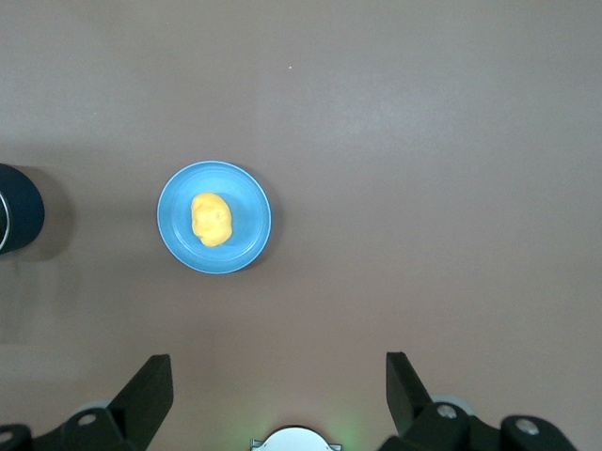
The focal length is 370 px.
The longest side of the lumpy yellow potato at pixel (212, 216) is approximately 0.091 meters.
The width of the lumpy yellow potato at pixel (212, 216) is 0.063 meters.
Judging by eye, the lumpy yellow potato at pixel (212, 216) is 0.591 meters from the camera.
